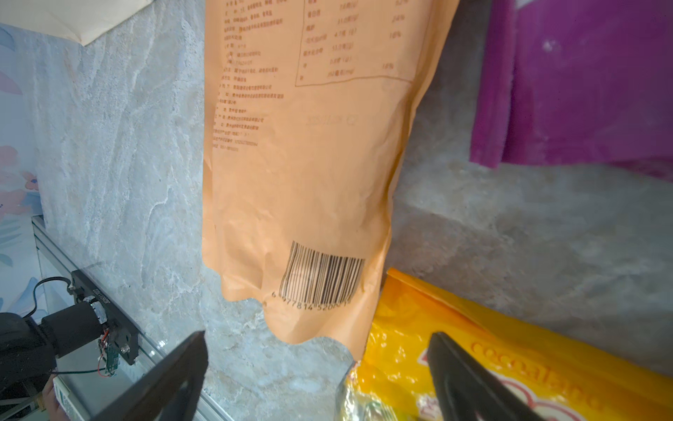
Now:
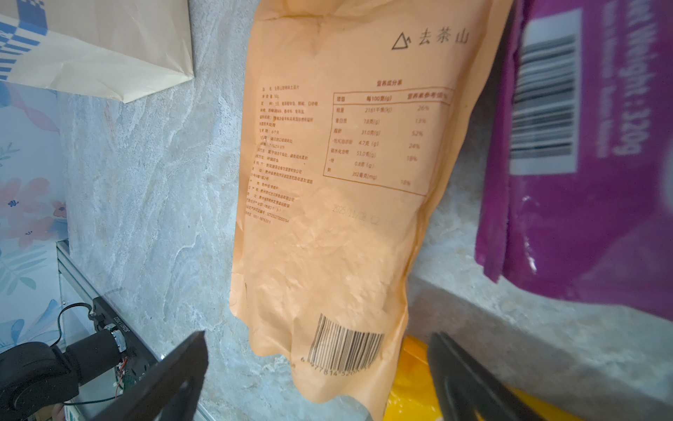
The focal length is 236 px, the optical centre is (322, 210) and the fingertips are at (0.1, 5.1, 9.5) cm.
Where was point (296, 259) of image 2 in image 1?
[266, 186]
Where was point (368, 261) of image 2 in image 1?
[344, 172]
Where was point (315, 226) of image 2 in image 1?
[286, 145]
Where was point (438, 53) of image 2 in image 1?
out of view
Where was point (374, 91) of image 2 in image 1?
out of view
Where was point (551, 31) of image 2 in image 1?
out of view
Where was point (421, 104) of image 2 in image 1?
out of view
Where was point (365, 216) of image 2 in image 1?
[341, 119]
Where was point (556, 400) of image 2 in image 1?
[558, 326]
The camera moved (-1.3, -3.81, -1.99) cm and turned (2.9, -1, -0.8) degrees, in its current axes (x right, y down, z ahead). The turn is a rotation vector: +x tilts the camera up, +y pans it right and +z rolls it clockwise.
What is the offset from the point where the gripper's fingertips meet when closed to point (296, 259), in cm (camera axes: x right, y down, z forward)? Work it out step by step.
Same point in image 1: (266, 186)
Lens distortion: small, but non-square pixels can throw off triangulation
Depth by eye ~ 16.2 cm
Right of the camera ~ -1.8 cm
Down from the camera ~ 3.1 cm
Offset = (right, down, depth) - fingertips = (-1.8, 3.1, 16.2) - (0.1, 5.1, 9.5) = (-1.9, -2.0, 6.7) cm
Between the fingers? no
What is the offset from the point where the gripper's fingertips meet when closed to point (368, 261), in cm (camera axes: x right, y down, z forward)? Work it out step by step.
Same point in image 1: (344, 172)
Lens distortion: small
Corrected for the turn = (344, 172) rotated by (-2.9, 1, 0.8) degrees = (348, 184)
Parallax in y = 184 - 261 = -77 px
Pixels from centre = 184 - 210 = -26 px
Depth = (focal length * move down - pixels from centre * move ahead) / parallax = (236 * (-3.81) - (-26) * (-1.99)) / (-77) = (-899.16 - 51.74) / (-77) = -950.9 / (-77) = 12.3 cm
Right of the camera ~ 2.4 cm
Down from the camera ~ 2.5 cm
Offset = (right, down, depth) - fingertips = (2.4, 2.5, 12.3) - (0.1, 5.1, 9.5) = (2.3, -2.6, 2.8) cm
Between the fingers? no
